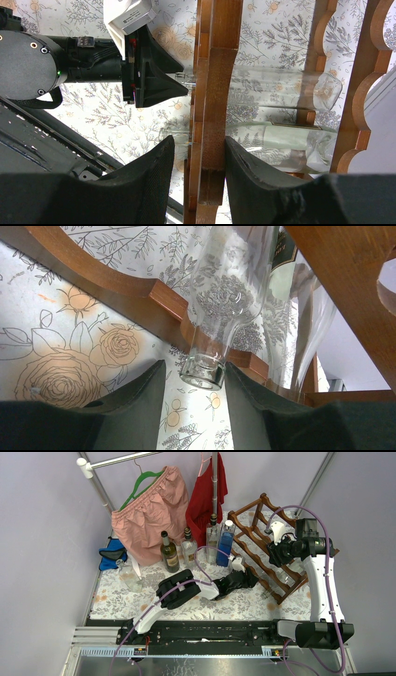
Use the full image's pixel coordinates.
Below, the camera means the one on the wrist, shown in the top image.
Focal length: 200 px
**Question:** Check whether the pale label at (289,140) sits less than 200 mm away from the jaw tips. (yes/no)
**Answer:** No

